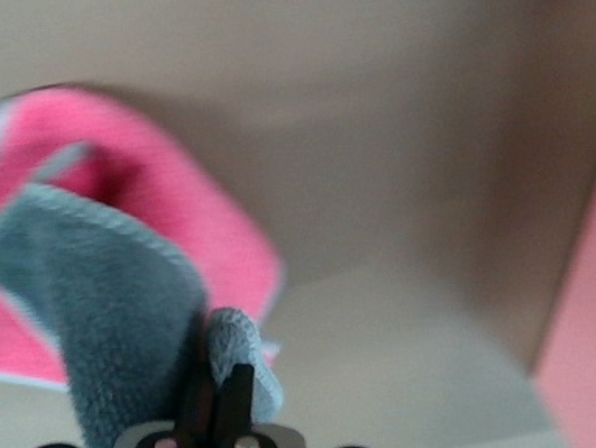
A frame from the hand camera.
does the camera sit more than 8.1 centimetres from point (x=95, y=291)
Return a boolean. true
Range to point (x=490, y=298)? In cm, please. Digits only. 31
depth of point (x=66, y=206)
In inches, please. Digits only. 6
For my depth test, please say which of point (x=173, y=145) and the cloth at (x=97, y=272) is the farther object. point (x=173, y=145)
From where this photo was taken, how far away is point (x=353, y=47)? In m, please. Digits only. 0.21
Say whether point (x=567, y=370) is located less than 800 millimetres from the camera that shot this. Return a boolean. true
